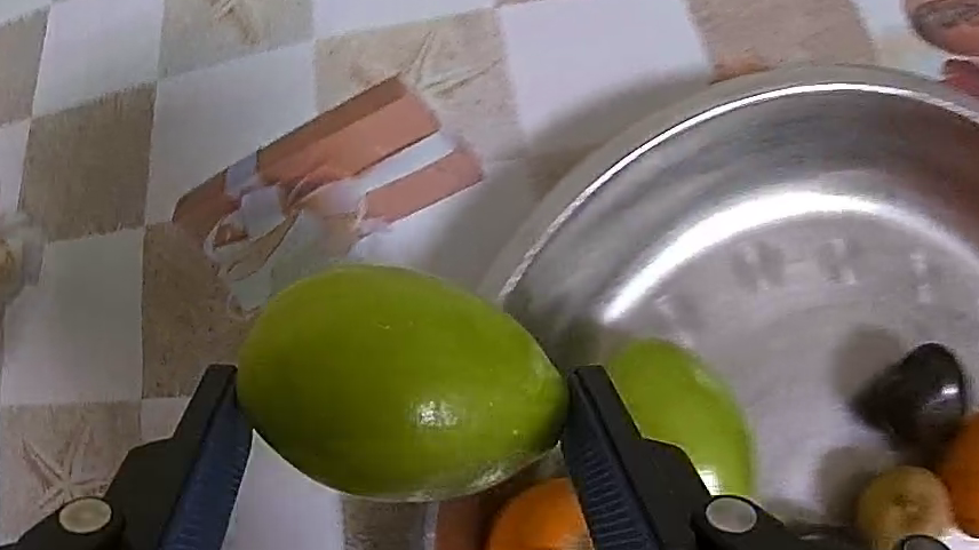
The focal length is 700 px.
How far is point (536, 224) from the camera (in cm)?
17.1
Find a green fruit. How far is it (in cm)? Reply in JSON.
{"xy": [387, 383], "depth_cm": 9.7}
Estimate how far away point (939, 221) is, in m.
0.167
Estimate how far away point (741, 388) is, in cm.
17.1
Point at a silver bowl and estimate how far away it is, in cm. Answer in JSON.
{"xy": [812, 223], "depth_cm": 18.0}
